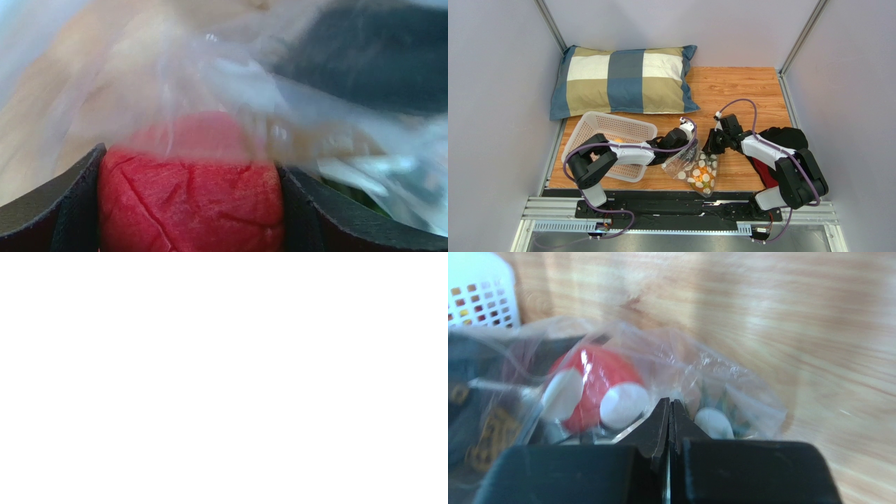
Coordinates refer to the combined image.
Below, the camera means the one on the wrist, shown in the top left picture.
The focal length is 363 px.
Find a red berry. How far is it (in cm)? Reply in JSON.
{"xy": [190, 228], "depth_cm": 10.0}
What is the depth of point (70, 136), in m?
0.166
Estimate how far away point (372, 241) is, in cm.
6.3
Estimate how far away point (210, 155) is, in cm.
11.9
